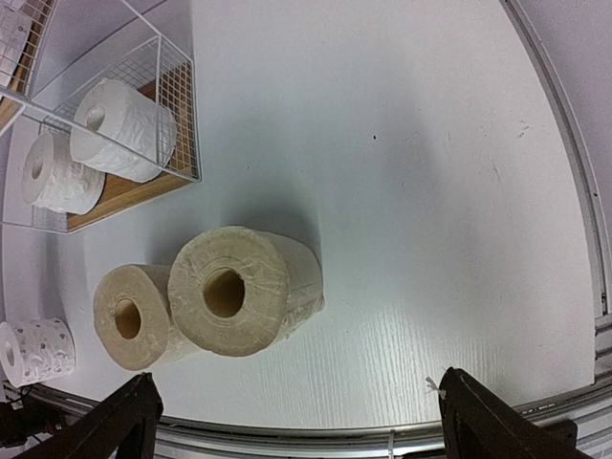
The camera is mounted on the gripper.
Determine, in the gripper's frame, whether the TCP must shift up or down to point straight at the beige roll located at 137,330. You'd move down.
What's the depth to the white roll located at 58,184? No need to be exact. That's 0.37 metres.
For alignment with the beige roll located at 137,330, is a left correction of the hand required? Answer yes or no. yes
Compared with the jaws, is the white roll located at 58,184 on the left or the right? Should be left.
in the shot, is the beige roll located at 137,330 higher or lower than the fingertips The beige roll located at 137,330 is higher in the shot.
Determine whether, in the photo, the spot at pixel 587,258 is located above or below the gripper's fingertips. In the photo, the spot at pixel 587,258 is above the gripper's fingertips.
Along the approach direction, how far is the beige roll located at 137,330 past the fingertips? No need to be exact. That'd be 0.16 metres.
